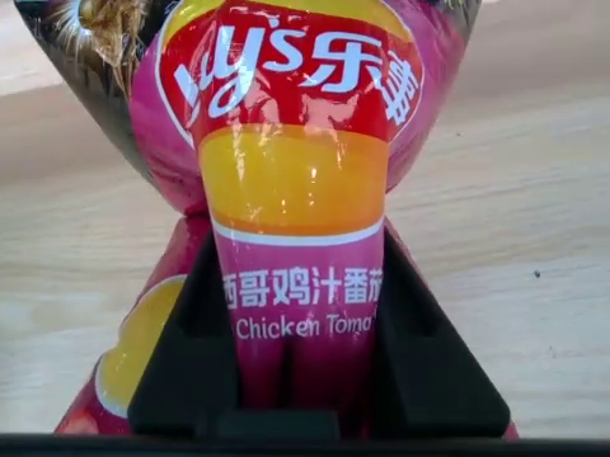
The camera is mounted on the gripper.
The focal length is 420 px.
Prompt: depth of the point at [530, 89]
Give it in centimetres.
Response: Depth: 35.3 centimetres.

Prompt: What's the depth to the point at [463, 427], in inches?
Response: Its depth is about 2.5 inches.

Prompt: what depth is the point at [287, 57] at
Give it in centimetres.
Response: Approximately 6.7 centimetres.

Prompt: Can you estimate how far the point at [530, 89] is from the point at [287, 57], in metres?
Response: The distance is about 0.350 metres.

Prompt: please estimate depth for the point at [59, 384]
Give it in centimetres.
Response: About 24.6 centimetres.

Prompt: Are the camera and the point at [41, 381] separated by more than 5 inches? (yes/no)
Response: Yes

